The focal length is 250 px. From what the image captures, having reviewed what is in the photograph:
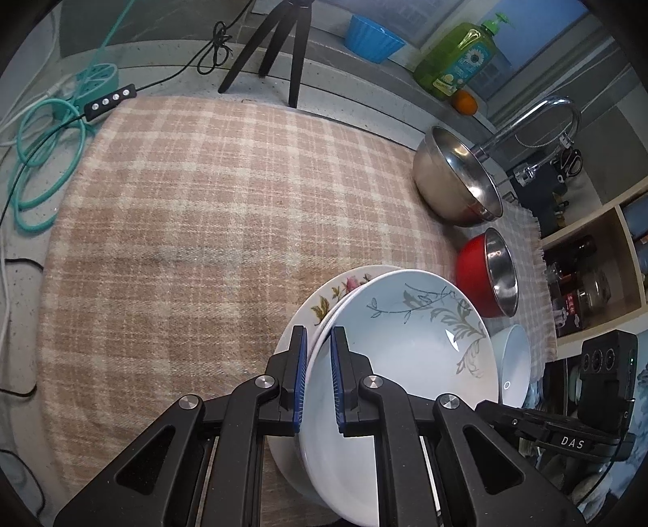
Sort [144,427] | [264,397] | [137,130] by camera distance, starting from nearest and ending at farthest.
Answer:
[264,397] → [144,427] → [137,130]

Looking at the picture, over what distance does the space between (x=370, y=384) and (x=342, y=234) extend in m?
0.159

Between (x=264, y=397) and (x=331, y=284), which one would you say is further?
(x=331, y=284)

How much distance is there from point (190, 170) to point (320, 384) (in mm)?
188

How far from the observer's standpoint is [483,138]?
0.490 metres

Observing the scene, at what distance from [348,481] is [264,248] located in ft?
0.552

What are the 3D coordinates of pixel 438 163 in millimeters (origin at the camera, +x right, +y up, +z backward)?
(130, 115, -233)

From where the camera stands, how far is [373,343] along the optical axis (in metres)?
0.158

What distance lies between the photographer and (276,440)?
0.114 meters

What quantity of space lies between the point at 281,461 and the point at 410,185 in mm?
322

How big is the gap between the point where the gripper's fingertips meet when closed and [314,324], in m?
0.023

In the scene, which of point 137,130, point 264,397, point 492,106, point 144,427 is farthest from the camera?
point 492,106

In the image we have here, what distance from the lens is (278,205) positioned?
201 mm

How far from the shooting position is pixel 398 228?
0.255 meters

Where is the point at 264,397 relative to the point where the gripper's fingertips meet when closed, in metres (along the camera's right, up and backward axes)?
(-0.018, -0.007, 0.058)

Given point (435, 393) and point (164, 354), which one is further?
point (435, 393)

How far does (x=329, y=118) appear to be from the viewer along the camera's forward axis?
32.9 centimetres

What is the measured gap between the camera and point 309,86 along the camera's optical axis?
1.158 ft

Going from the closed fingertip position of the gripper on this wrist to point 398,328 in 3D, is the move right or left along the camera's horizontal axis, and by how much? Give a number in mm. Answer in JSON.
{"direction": "right", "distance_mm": 57}

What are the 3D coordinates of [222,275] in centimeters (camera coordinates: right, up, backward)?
(-6.7, -0.4, -16.4)

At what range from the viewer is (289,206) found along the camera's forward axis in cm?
20.5

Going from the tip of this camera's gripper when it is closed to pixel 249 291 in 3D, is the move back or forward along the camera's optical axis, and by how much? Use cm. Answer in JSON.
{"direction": "forward", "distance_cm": 3.8}

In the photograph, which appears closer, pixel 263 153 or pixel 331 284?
pixel 331 284

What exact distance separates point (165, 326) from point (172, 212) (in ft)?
0.275

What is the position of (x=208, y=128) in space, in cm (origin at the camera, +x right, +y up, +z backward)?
(-10.9, 13.8, -19.9)

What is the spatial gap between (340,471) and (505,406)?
14.5 cm

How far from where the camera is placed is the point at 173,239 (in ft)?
0.506
